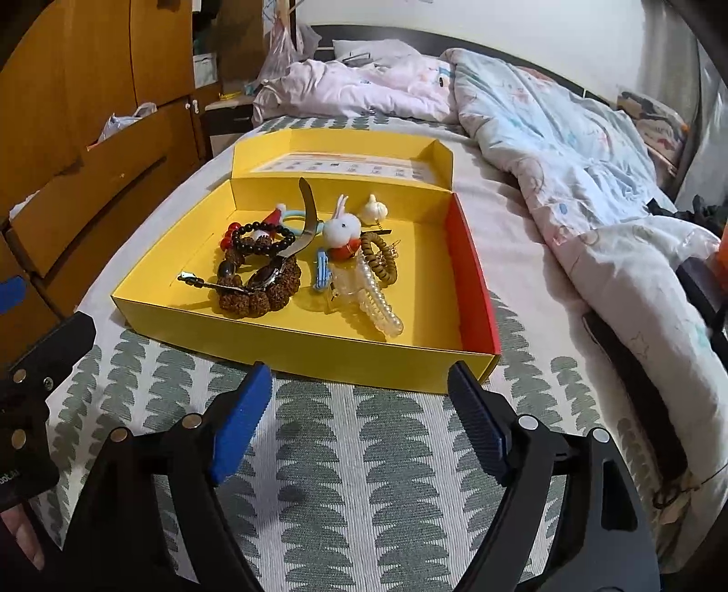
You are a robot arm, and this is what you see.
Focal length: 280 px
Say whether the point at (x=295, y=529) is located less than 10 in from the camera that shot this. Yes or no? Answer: Yes
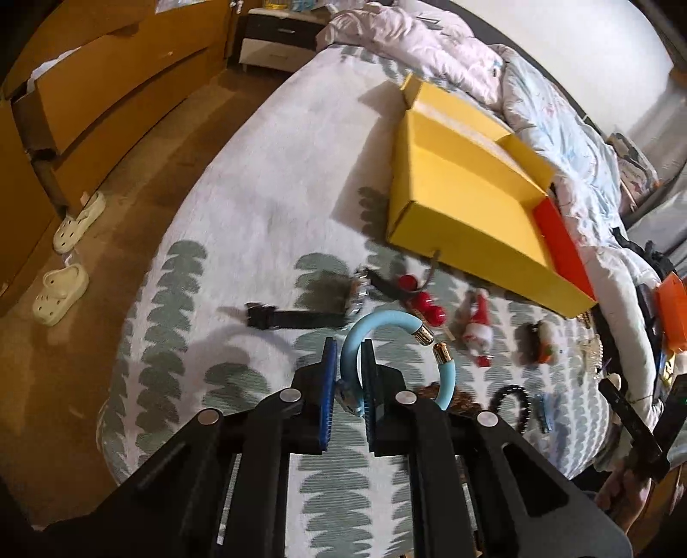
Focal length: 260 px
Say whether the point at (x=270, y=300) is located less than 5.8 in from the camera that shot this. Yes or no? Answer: No
